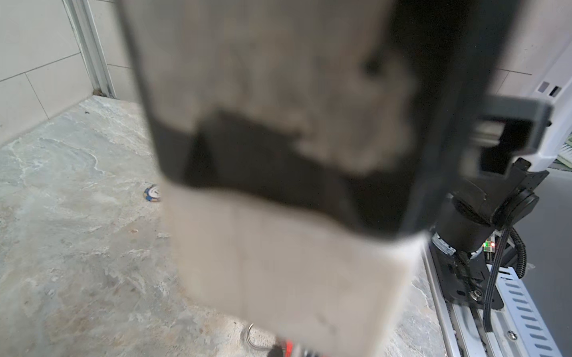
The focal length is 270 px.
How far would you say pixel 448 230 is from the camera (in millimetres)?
368

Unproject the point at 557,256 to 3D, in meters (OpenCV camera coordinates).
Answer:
(0.422, 0.114, 0.404)

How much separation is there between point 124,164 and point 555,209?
0.792m

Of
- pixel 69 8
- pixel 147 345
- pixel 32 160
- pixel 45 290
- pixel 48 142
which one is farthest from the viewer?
pixel 69 8

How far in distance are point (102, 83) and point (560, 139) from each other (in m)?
0.864

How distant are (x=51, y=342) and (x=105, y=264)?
0.288ft

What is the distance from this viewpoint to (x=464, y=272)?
34.6cm

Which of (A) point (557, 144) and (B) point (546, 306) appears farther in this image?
(B) point (546, 306)

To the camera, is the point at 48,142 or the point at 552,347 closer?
the point at 552,347

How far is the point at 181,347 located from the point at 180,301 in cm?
4.9

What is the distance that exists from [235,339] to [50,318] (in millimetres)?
192

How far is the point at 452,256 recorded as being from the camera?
369 mm

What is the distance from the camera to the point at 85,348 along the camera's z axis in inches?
9.70

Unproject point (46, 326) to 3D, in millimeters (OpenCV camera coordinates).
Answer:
(-242, 140, 258)

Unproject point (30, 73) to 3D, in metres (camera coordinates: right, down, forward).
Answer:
(-0.495, -0.189, 0.546)

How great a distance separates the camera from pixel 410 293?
331 mm

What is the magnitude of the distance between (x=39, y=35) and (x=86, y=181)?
33.7 cm

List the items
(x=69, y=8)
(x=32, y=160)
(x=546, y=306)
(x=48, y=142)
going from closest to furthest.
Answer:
(x=546, y=306), (x=32, y=160), (x=48, y=142), (x=69, y=8)

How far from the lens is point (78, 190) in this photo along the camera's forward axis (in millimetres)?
414

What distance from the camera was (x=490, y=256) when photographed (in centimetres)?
37.2

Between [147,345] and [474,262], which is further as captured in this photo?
[474,262]

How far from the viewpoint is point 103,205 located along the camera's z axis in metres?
0.394

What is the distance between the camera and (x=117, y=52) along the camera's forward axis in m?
0.667
